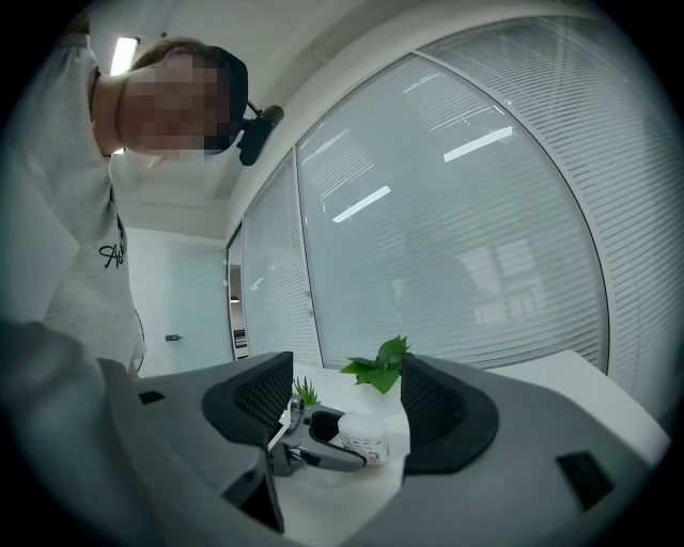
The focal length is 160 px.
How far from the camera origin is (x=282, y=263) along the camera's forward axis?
98.2 centimetres

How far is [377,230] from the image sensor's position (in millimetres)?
588

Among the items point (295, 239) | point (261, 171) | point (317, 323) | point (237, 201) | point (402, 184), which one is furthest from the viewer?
point (237, 201)

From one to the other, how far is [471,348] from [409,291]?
26.2 centimetres

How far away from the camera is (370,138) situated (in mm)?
615

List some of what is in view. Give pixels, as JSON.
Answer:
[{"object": "container", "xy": [363, 438]}]

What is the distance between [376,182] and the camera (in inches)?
23.36

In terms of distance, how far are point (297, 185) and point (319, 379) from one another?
3.530 ft

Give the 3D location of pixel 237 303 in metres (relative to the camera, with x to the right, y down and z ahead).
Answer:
(-1.543, 0.419, 2.070)

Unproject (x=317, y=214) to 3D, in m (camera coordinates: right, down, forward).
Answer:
(-0.138, -0.316, 0.802)

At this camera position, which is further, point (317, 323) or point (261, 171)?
point (261, 171)

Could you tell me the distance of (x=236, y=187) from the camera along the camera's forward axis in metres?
2.08

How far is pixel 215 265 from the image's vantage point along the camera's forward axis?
1963 millimetres

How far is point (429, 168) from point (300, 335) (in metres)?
0.95

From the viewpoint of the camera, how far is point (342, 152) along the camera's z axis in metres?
0.72

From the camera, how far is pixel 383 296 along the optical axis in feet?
1.86

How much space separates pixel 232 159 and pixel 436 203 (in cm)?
280.9

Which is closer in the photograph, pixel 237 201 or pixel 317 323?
pixel 317 323
